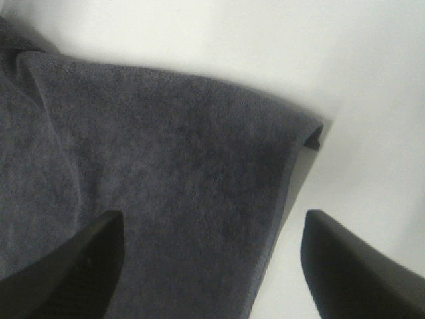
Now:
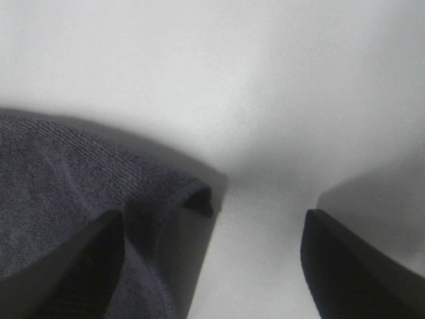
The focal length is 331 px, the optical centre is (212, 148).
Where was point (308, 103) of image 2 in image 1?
[393, 69]
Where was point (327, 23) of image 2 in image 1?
[411, 22]
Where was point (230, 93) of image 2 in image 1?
[340, 60]
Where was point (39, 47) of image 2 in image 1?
[197, 22]
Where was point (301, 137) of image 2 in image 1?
[386, 90]
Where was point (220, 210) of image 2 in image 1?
[319, 140]
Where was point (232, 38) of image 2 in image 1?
[348, 26]
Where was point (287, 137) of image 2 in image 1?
[376, 91]
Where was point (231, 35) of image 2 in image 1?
[347, 24]
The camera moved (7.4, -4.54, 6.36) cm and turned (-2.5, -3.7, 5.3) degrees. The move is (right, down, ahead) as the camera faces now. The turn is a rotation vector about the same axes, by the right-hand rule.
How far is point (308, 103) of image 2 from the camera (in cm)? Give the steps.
Same point in image 1: (393, 69)
Lens distortion: small
With the camera's turn undone = (393, 69) rotated by (2.5, 3.7, -5.3) degrees = (415, 32)
Parallax in x = 415 - 308 = 107 px
Pixels from centre = 415 - 212 = 203 px
Depth = (focal length · move right - pixels from centre · move ahead) / parallax = (331 · 7.4 - 203 · 6.36) / 107 = (2449.4 - 1291.08) / 107 = 1158.32 / 107 = 10.8 cm
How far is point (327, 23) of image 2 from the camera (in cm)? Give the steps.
Same point in image 1: (411, 22)
Lens distortion: small
With the camera's turn undone = (411, 22) rotated by (2.5, 3.7, -5.3) degrees = (431, -21)
Parallax in x = 431 - 327 = 104 px
Pixels from centre = 431 - 212 = 219 px
Depth = (focal length · move right - pixels from centre · move ahead) / parallax = (331 · 7.4 - 219 · 6.36) / 104 = (2449.4 - 1392.84) / 104 = 1056.56 / 104 = 10.2 cm
